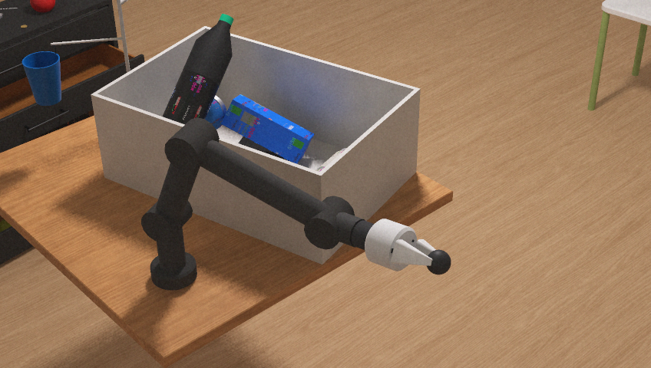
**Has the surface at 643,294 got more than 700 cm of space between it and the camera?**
no

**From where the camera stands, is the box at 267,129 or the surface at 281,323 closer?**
box at 267,129

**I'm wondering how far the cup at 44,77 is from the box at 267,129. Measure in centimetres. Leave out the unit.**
51

